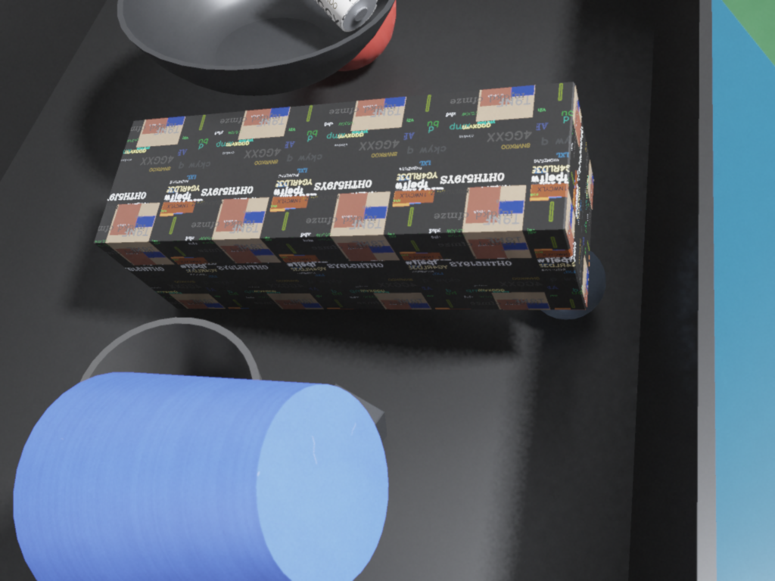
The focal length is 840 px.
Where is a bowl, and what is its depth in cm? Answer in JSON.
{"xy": [246, 41], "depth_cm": 48.4}
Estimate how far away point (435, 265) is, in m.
0.366
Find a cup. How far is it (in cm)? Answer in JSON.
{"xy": [200, 482], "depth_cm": 22.2}
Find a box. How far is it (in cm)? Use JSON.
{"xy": [362, 204], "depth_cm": 35.8}
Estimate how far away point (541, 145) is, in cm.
34.2
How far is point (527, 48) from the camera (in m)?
0.563
